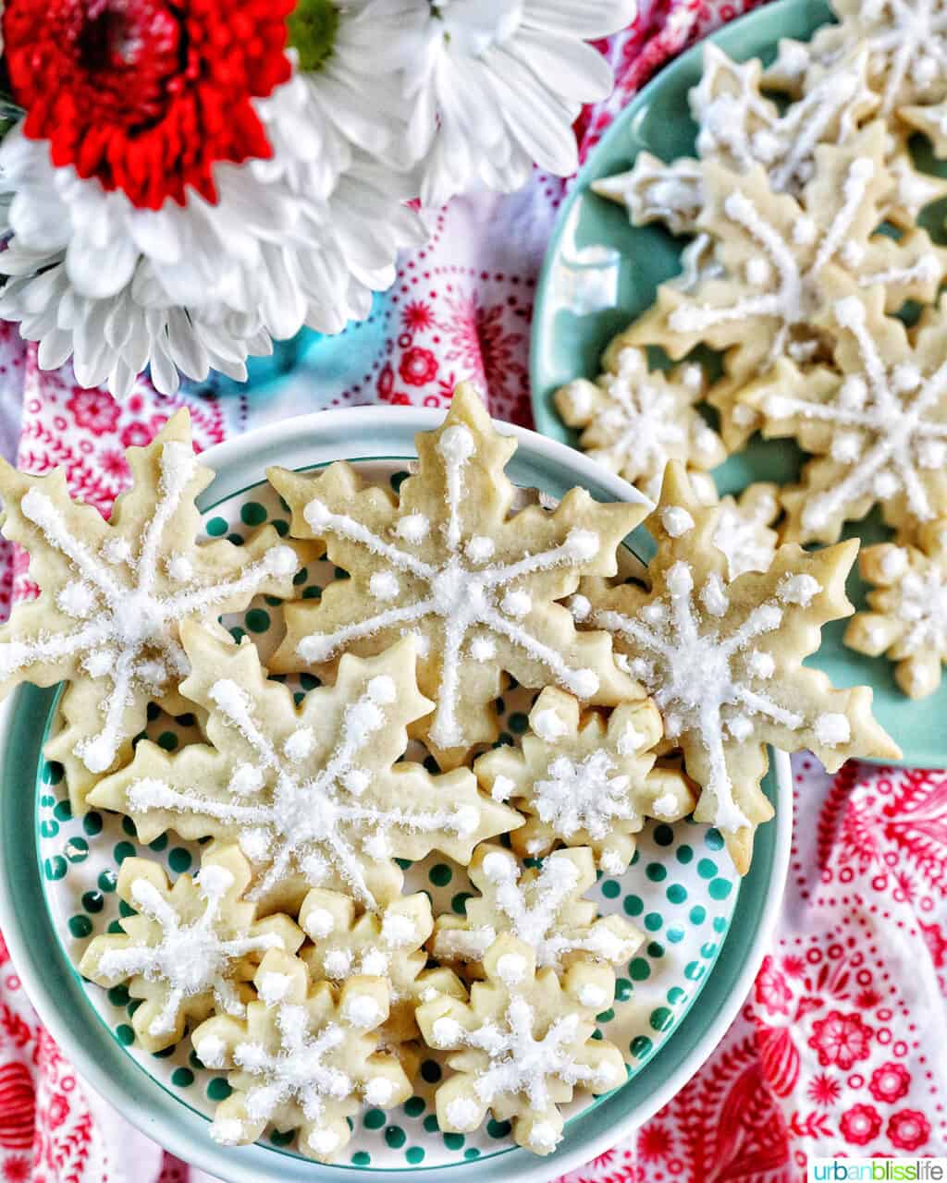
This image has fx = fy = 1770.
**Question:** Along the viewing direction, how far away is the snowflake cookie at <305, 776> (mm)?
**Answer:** 403

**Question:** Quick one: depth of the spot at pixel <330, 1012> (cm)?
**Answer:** 40

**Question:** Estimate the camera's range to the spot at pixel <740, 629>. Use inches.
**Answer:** 16

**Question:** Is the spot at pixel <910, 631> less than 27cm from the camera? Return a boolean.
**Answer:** False

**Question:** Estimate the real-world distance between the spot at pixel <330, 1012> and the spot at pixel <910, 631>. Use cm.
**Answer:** 19

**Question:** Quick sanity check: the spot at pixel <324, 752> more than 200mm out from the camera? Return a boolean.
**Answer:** True

